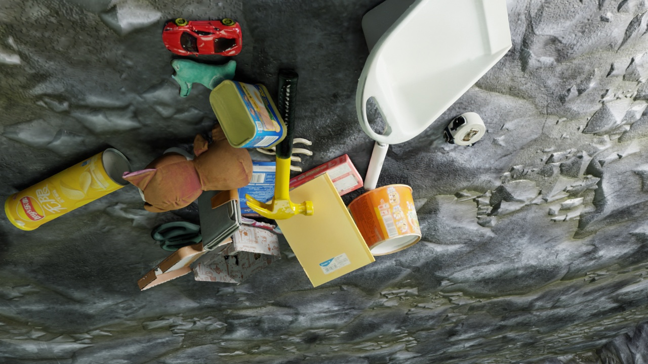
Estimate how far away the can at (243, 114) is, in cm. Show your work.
Endpoints: (229, 79), (263, 147)
True size: about 11.4 cm
Size in pixels = sqrt((263 - 229)^2 + (147 - 79)^2) = 76 px
Focal length: about 460 px
Depth = focal length * true size / size in pixels = 460 * 11.4 / 76 = 69.0 cm
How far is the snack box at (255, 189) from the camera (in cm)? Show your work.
Endpoints: (256, 161), (256, 216)
True size: about 11.0 cm
Size in pixels = 216 - 161 = 55 px
Depth = focal length * true size / size in pixels = 460 * 11.0 / 55 = 92.0 cm
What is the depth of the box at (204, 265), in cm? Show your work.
Endpoints: (139, 289), (272, 225)
True size: about 31.2 cm
Size in pixels = sqrt((272 - 139)^2 + (289 - 225)^2) = 148 px
Depth = focal length * true size / size in pixels = 460 * 31.2 / 148 = 97.0 cm
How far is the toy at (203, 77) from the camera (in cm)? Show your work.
Endpoints: (172, 75), (234, 75)
True size: about 9.2 cm
Size in pixels = 234 - 172 = 62 px
Depth = focal length * true size / size in pixels = 460 * 9.2 / 62 = 68.3 cm
